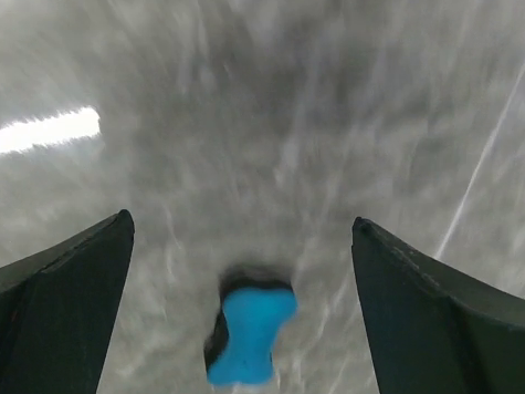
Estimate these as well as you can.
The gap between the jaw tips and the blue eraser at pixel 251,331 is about 9.8 centimetres.
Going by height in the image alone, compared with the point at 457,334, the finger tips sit higher.
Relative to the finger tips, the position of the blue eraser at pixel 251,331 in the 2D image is lower.
